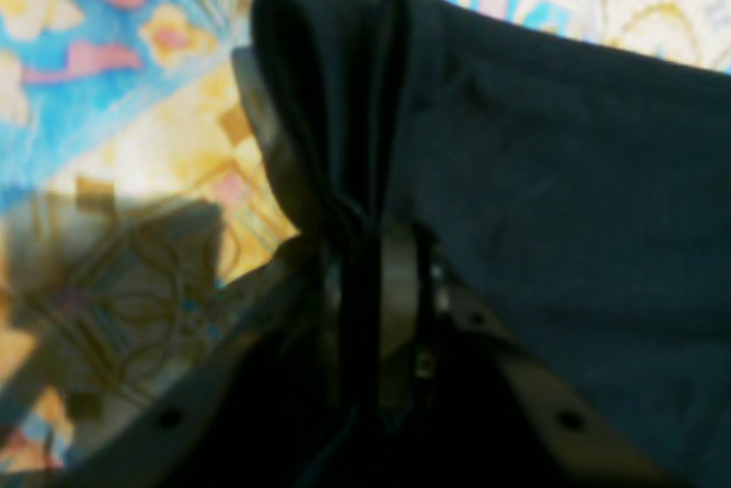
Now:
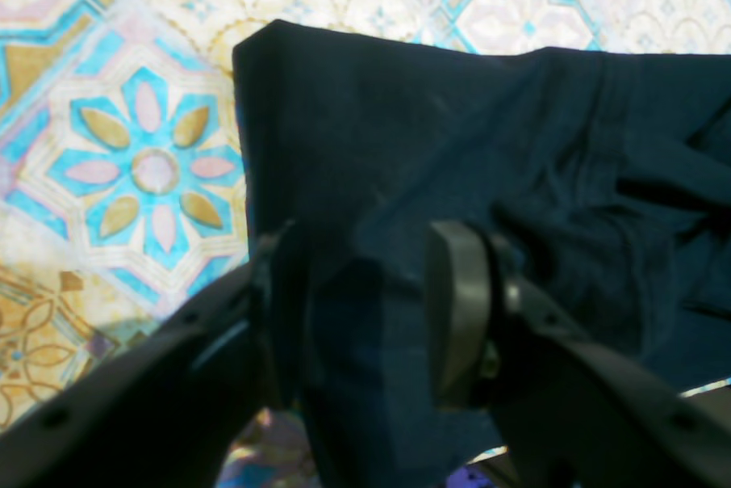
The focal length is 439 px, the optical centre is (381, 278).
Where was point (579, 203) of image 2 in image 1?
out of view
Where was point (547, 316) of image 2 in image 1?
on the gripper
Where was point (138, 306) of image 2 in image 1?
hidden
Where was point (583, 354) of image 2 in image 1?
on the gripper
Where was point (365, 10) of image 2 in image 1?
out of view
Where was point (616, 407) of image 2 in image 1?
on the gripper
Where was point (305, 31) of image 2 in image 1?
out of view
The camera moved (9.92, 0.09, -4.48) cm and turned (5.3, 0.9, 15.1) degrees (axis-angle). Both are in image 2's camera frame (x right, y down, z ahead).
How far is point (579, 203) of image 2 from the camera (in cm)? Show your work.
Same point in image 1: out of view, so can't triangulate
Depth ~ 21.1 cm
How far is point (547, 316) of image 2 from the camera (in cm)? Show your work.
Same point in image 1: it moves with the camera, so can't triangulate
Depth ~ 8.6 cm
